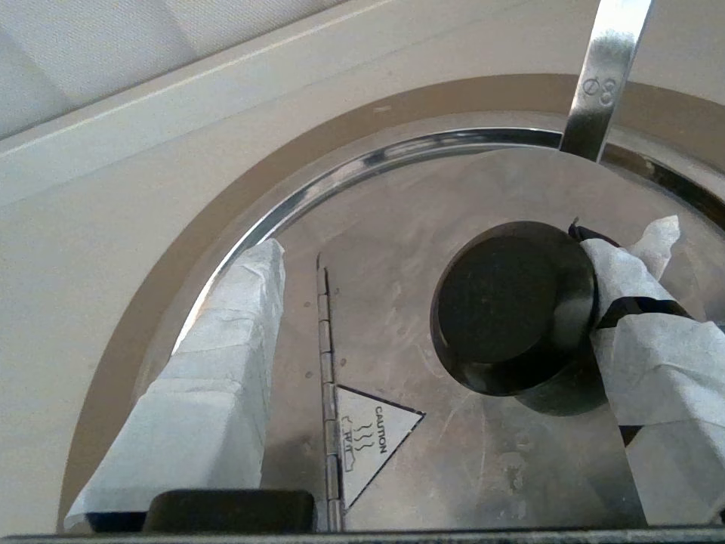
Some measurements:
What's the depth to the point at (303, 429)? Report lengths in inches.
Around 6.7 inches.
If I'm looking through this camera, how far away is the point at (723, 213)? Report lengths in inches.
Around 6.4 inches.
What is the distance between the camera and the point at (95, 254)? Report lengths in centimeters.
Around 24.7 centimeters.
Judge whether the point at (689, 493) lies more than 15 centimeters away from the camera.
No.
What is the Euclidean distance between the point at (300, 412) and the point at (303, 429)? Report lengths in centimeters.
Around 0.6 centimeters.
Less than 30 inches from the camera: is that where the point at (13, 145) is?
Yes.
